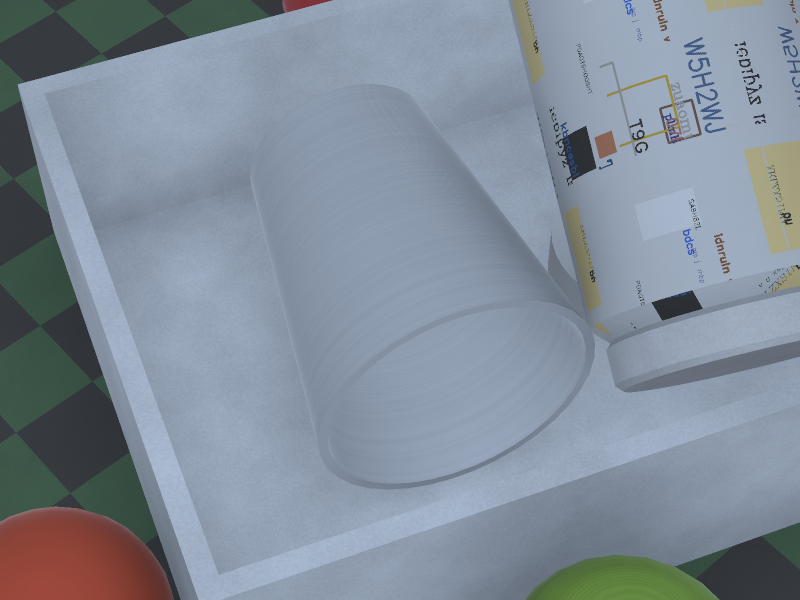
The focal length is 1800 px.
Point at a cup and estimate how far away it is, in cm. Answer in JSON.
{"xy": [398, 273], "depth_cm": 51.7}
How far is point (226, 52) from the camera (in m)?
0.594
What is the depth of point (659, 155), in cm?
50.2
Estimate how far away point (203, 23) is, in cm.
70.3
